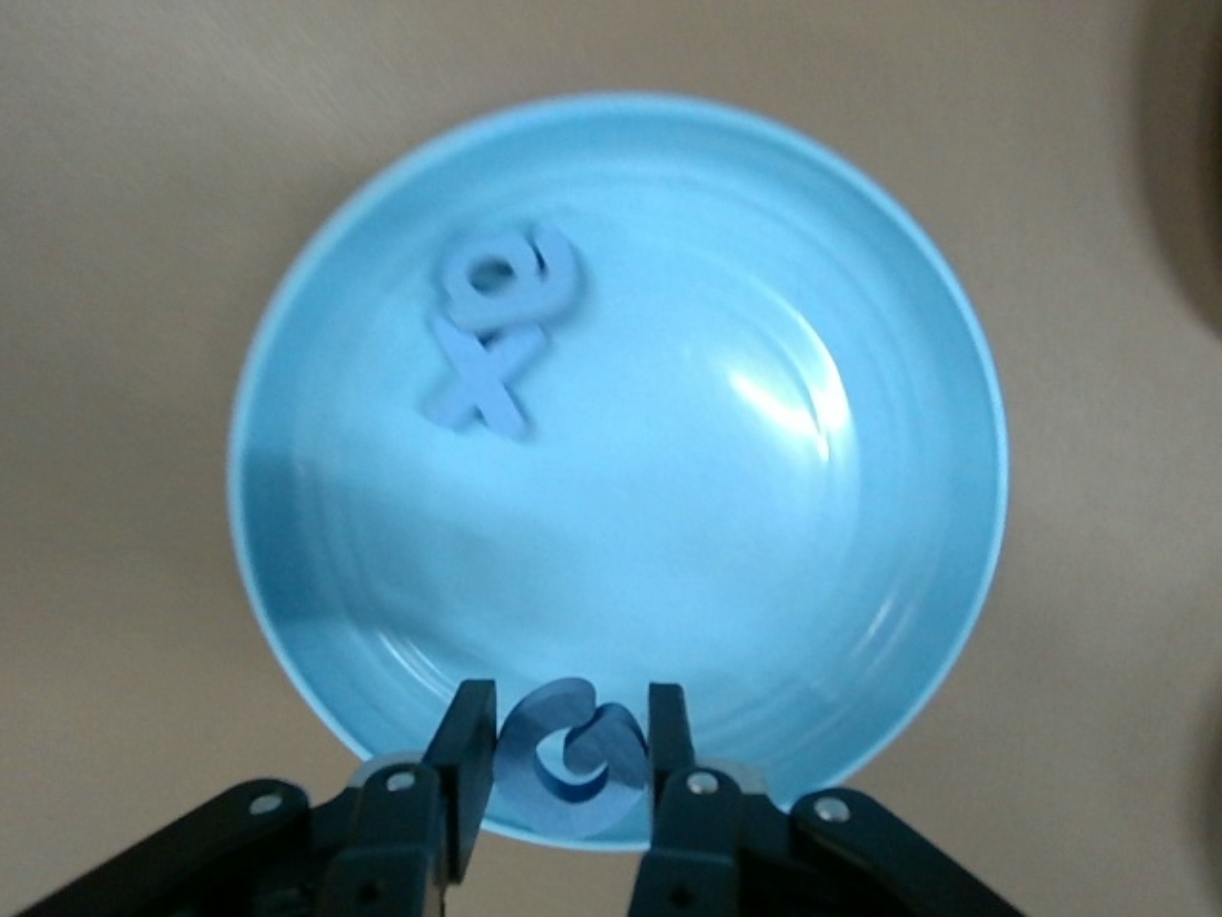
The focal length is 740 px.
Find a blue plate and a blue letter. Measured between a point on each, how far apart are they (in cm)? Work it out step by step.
Blue plate: pixel (917, 633), depth ≈ 20.7 cm
Blue letter: pixel (573, 755), depth ≈ 15.3 cm
Difference across the image ≈ 9.4 cm
Depth difference = 20.7 - 15.3 = 5.4 cm
Distance = sqrt(difference across the image^2 + depth difference^2) = sqrt(9.4^2 + 5.4^2) = 10.8 cm
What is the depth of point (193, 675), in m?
0.22
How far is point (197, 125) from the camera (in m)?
0.19
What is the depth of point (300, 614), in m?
0.20
